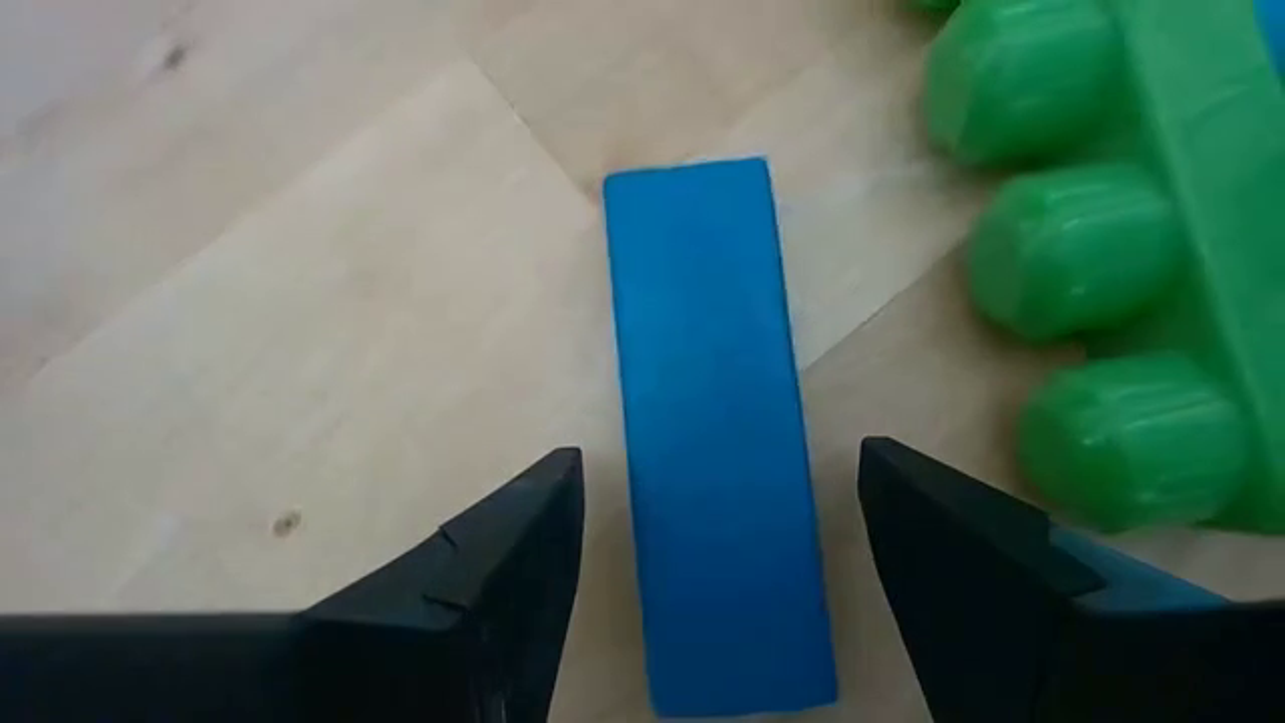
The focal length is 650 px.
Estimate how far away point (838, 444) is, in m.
0.120
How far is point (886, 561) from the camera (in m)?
0.094
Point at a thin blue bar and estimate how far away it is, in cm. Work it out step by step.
Pixel: (713, 404)
Edges: (626, 450), (804, 430)
Size in the image = √((804 - 626)² + (450 - 430)²) = 179 px
Actual size ≈ 2.9 cm
Depth = focal length × actual size / size in the image = 650 × 2.9 / 179 = 10.5 cm
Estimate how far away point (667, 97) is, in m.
0.130
